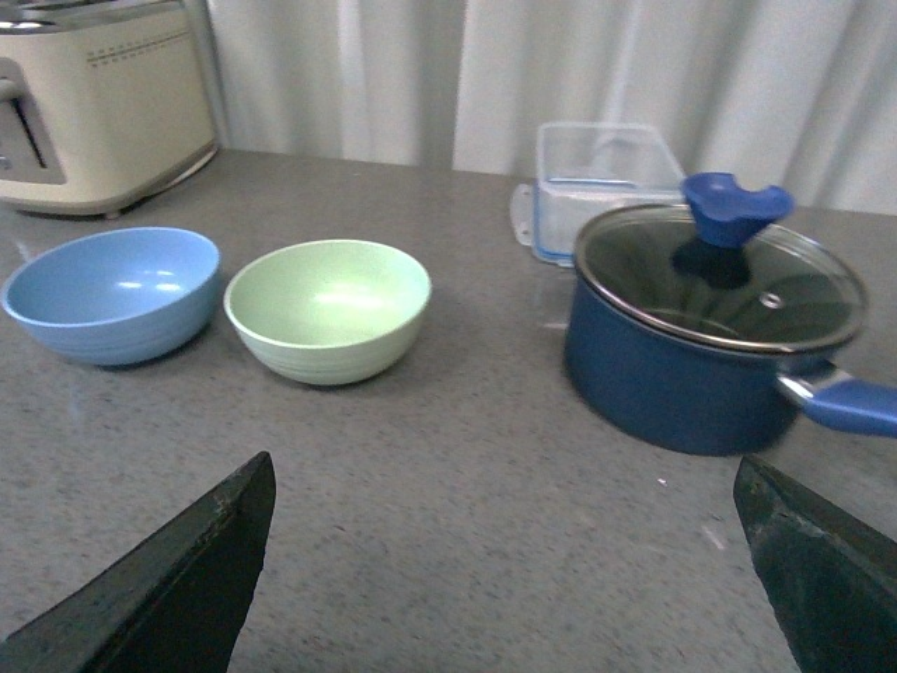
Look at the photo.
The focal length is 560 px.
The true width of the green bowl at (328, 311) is 12.4 cm.
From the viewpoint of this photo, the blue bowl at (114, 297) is 42.5 cm away.
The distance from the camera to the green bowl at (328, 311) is 42.8 cm.
